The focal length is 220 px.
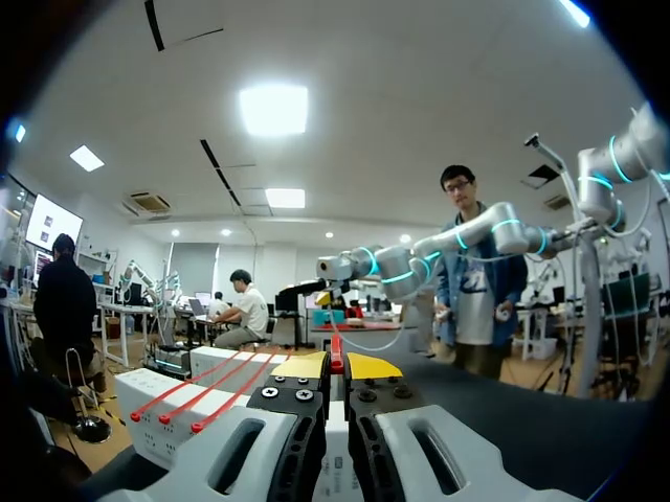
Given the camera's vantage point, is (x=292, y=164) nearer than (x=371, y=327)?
No

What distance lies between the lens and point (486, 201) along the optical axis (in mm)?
3221

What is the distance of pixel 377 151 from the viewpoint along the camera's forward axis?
7.557 ft

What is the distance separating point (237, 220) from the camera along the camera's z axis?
12.584 ft

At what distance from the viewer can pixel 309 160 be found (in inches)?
97.16

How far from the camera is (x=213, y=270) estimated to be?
501.4 centimetres

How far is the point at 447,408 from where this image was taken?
31.8cm

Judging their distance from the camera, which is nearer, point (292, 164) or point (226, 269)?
point (292, 164)

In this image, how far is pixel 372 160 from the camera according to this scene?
2.48 m

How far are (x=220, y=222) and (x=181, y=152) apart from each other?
83.47 inches

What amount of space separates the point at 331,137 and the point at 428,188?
175.0 cm

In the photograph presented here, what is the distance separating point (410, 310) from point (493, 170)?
2.25 m

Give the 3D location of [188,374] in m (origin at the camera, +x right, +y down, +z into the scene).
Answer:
(-1.711, 1.320, 1.825)

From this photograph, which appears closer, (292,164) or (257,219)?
(292,164)

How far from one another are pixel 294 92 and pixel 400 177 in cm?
185.7

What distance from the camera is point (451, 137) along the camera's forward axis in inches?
75.72

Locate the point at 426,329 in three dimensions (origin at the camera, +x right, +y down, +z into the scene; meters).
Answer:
(1.055, 0.869, 2.461)

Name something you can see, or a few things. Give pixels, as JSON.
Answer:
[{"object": "thin red tape", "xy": [335, 350]}]
